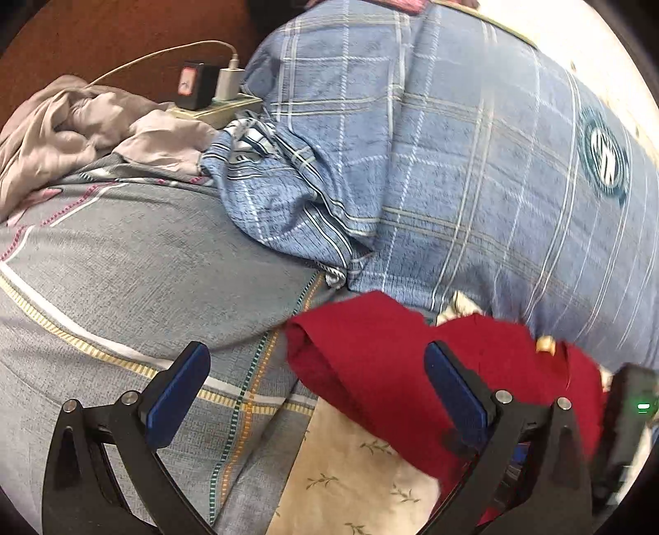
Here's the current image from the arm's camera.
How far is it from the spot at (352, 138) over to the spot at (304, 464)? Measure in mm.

324 millimeters

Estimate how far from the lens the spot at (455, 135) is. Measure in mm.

245 millimeters

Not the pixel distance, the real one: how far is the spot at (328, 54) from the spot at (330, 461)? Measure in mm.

439 millimeters

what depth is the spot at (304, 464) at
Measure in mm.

144 millimeters

